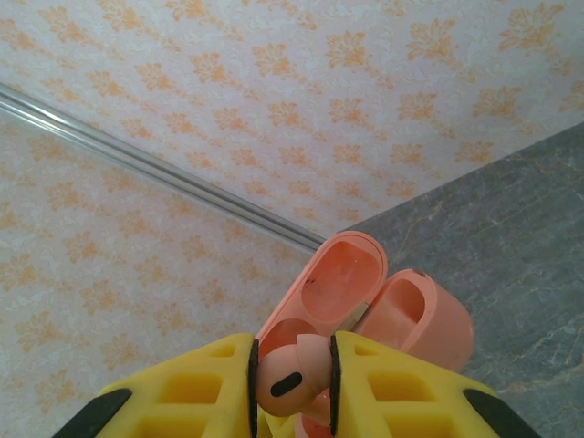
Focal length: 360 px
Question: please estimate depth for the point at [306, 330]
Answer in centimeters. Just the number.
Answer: 10.8

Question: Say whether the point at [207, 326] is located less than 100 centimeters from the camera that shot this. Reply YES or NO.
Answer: YES

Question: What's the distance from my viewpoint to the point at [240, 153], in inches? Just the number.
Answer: 25.2

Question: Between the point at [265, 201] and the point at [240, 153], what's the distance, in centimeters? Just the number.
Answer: 15.6

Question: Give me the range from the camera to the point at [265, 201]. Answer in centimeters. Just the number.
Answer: 77.0

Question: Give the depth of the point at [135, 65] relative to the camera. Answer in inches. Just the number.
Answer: 19.9

